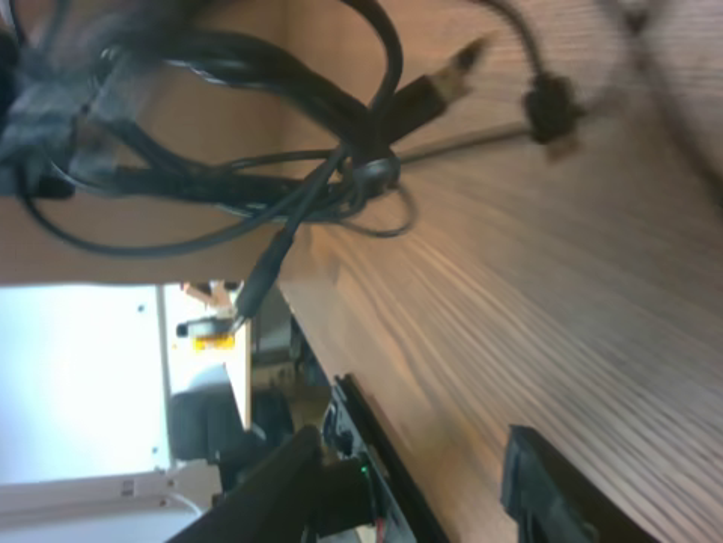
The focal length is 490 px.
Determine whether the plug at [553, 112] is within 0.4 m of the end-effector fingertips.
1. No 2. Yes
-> 2. Yes
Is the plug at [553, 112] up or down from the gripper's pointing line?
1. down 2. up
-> 2. up
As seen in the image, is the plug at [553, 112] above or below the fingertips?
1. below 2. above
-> 2. above
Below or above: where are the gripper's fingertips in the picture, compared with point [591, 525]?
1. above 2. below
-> 1. above
